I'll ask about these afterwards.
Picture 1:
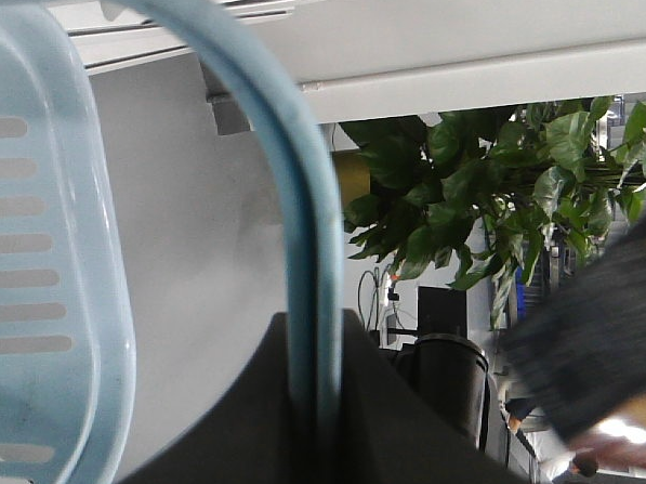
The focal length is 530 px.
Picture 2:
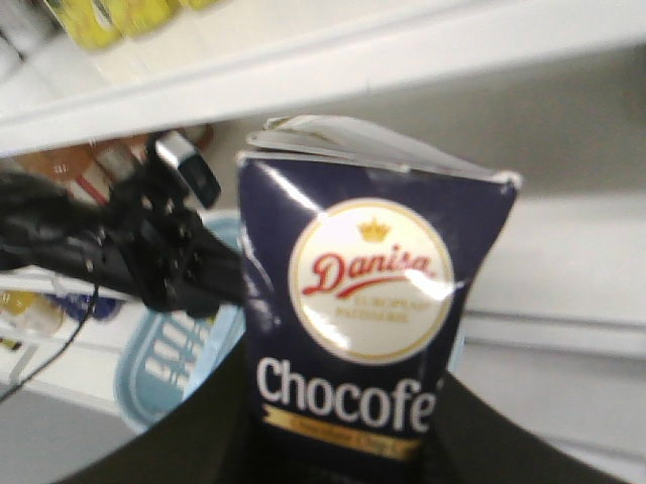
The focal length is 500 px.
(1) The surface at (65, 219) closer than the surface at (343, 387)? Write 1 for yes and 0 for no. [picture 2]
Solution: 0
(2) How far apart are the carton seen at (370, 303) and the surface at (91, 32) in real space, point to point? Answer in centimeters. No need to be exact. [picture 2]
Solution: 49 centimetres
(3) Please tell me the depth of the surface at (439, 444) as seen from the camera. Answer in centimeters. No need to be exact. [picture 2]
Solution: 7 centimetres
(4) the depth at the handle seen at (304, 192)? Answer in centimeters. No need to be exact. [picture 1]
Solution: 8 centimetres
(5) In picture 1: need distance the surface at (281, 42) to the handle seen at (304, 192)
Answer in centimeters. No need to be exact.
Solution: 152 centimetres
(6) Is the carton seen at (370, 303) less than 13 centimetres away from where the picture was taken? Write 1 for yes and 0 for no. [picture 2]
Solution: 1
